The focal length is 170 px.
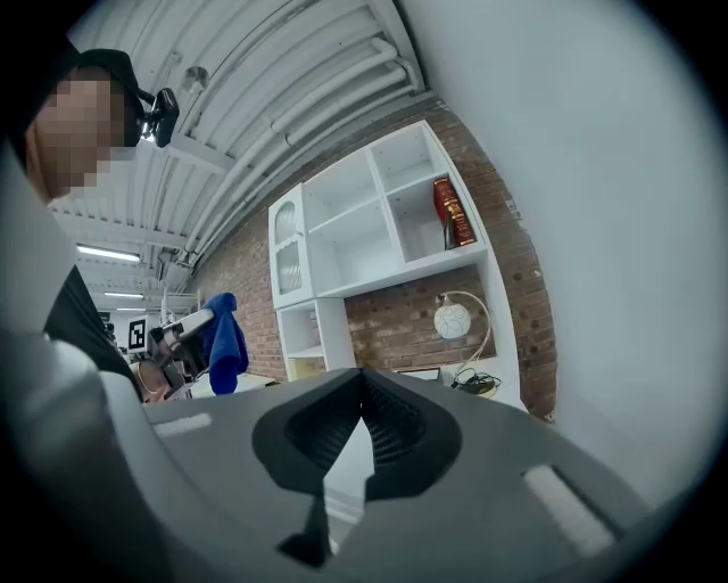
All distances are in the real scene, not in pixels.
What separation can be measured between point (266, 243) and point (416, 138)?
1.45 metres

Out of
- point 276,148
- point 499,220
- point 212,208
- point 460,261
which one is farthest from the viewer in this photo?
point 212,208

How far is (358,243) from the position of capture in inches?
37.58

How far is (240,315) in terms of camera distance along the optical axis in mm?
1638

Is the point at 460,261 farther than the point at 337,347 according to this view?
No

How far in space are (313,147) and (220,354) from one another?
166.1 cm

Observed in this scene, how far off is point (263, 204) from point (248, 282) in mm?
849

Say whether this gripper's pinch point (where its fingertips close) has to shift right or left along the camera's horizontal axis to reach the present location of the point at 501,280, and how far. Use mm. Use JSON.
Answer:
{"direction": "right", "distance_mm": 428}

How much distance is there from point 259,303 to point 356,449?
144.4 cm

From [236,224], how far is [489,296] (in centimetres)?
266.3

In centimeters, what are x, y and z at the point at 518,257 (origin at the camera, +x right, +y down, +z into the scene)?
(71.7, -14.4, 64.0)

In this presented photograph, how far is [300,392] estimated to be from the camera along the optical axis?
0.239 ft

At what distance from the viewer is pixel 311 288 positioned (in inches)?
29.33

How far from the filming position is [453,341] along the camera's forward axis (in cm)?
76.4

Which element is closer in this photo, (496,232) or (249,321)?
(496,232)

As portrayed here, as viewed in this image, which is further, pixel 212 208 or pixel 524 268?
pixel 212 208

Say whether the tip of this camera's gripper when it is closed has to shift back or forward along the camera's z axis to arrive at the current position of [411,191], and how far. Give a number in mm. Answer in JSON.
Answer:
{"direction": "forward", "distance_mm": 519}

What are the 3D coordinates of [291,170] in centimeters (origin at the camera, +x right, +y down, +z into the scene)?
(-69.4, -113.4, 138.7)

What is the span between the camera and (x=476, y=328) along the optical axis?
72.0cm

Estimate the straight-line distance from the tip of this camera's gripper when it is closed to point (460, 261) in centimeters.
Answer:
63.0

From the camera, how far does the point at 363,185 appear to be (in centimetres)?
92.1

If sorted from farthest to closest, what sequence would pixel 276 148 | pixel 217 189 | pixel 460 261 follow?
pixel 217 189, pixel 276 148, pixel 460 261

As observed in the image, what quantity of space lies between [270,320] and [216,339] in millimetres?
1275

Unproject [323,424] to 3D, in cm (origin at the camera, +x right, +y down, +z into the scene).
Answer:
(-2.0, 6.6, 7.0)

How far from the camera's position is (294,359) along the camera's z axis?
0.81m

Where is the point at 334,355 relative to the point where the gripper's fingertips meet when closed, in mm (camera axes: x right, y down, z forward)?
(-130, 259, 660)

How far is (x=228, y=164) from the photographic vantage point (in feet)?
4.09
